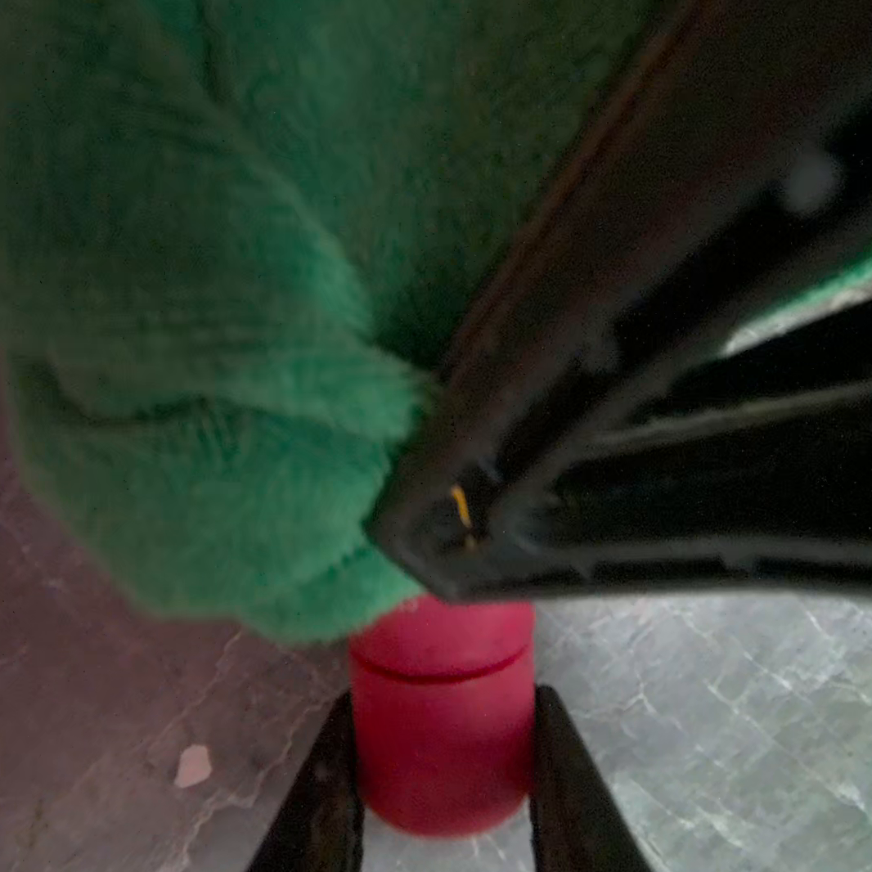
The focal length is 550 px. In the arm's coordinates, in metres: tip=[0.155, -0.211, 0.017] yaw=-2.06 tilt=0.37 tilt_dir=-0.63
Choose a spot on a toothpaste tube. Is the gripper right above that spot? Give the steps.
Toothpaste tube: pixel (440, 657)
Where the gripper would land: (443, 684)
Gap right in the picture ≈ -0.002 m
Gap up in the picture ≈ 0.021 m
Picture right, in the arm's axes = (cos(yaw), sin(yaw)) = (cos(-2.06), sin(-2.06)) = (-0.470, -0.883)
Picture up, in the arm's axes = (-sin(yaw), cos(yaw)) = (0.883, -0.470)
Move = gap right × picture right + gap up × picture up = -0.002 × (-0.470, -0.883) + 0.021 × (0.883, -0.470) = (0.019, -0.008) m
Target = tip + move = (0.155, -0.211) + (0.019, -0.008) = (0.174, -0.219) m
Distance to move = √(0.019² + (-0.008)²) = 0.021 m
Lined up (within 0.02 m)? 0.021 ≥ 0.02, so no
